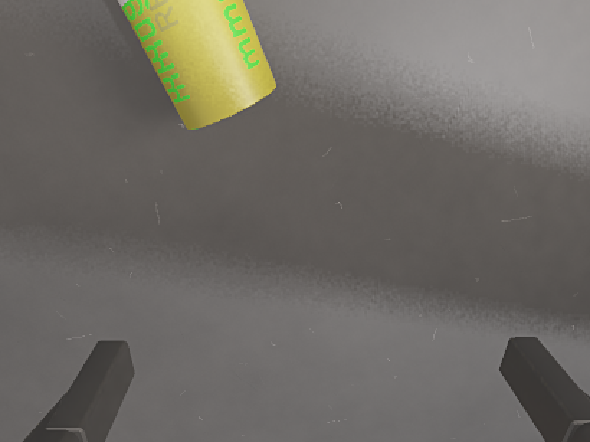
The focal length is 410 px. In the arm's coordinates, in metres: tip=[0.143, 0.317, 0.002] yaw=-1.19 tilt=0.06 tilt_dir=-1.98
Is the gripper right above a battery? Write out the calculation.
Battery: at (202, 53)
Spot straight below the gripper: (298, 230)
Offset right in the image ≈ -0.031 m
Offset up in the image ≈ 0.072 m
Image right, in the arm's axes = (cos(yaw), sin(yaw)) = (cos(-1.19), sin(-1.19)) = (0.372, -0.928)
Image up, in the arm's axes = (-sin(yaw), cos(yaw)) = (0.928, 0.372)
Move = offset right * image right + offset up * image up = -0.031 * (0.372, -0.928) + 0.072 * (0.928, 0.372) = (0.055, 0.056) m
New position = tip + move = (0.143, 0.317) + (0.055, 0.056) = (0.198, 0.373) m
Length of the move = sqrt(0.055^2 + 0.056^2) = 0.078 m
Lined up (within 0.02 m)? 0.078 >= 0.02, so no
